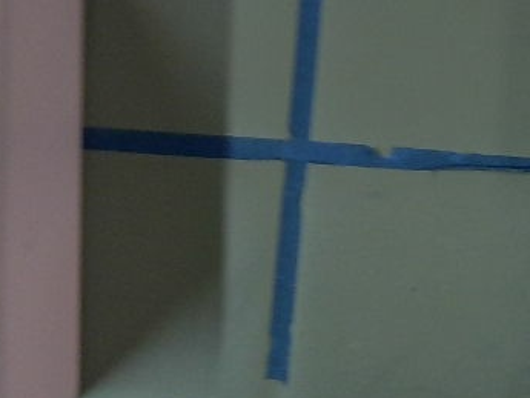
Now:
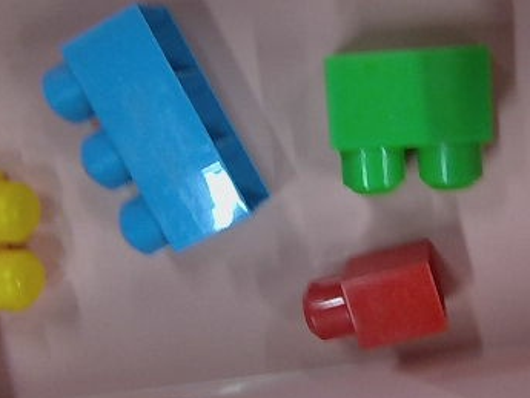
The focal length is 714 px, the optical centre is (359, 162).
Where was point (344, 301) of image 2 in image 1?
out of view
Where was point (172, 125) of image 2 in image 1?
out of view
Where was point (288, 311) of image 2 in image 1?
out of view
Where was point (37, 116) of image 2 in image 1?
out of view
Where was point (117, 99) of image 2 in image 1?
out of view
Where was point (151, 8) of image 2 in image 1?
out of view
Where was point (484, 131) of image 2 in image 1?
out of view
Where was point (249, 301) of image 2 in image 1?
out of view
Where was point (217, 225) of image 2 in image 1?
out of view
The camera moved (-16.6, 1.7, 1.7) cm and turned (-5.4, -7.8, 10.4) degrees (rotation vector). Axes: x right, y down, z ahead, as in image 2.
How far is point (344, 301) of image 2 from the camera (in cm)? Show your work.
Match in image 1: out of view, so can't triangulate
Depth by eye ≈ 29.6 cm
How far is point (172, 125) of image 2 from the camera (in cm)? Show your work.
Match in image 1: out of view, so can't triangulate
Depth by eye ≈ 28.5 cm
